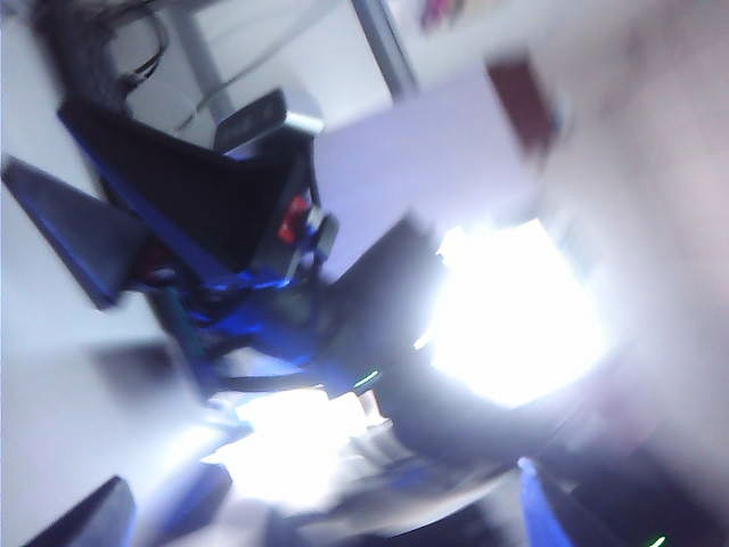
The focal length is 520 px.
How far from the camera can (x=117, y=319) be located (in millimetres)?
510

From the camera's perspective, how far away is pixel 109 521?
0.284ft

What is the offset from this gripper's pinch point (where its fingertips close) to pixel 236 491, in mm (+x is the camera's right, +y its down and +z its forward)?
(-142, 200, 476)

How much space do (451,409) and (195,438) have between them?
347mm

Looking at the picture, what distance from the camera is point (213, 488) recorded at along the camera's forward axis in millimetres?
531

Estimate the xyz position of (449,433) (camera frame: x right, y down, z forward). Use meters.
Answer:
(0.045, 0.095, 0.309)

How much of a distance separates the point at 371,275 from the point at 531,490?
0.197 m

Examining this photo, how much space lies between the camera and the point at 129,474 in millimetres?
421

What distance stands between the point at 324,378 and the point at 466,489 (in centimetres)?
12.7

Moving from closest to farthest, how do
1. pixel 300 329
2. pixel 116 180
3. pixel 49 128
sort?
pixel 116 180 < pixel 300 329 < pixel 49 128

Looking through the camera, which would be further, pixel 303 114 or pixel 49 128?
pixel 49 128

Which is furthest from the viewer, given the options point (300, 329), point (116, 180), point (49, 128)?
point (49, 128)

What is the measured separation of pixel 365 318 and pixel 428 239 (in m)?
0.055

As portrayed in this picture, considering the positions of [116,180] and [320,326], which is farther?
[320,326]

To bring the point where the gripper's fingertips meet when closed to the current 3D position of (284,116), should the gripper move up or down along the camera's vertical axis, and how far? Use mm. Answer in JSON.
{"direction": "up", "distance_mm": 125}

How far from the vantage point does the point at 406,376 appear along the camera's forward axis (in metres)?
0.295

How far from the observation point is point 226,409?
0.634 meters

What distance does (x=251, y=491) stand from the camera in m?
0.601

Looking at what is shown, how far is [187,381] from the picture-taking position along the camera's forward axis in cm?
58.8

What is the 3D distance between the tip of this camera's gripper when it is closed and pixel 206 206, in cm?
12.3

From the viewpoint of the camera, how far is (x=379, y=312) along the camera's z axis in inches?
10.81

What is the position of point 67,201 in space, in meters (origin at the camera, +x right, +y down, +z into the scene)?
(-0.129, -0.031, 0.220)

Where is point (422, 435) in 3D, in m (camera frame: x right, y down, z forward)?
(0.028, 0.096, 0.308)

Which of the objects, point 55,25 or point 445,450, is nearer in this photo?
point 445,450

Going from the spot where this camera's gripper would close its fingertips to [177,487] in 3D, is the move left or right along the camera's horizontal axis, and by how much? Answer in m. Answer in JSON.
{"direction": "left", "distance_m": 0.171}

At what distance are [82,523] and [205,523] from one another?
1.532 ft

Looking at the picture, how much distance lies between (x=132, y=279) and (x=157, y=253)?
0.020m
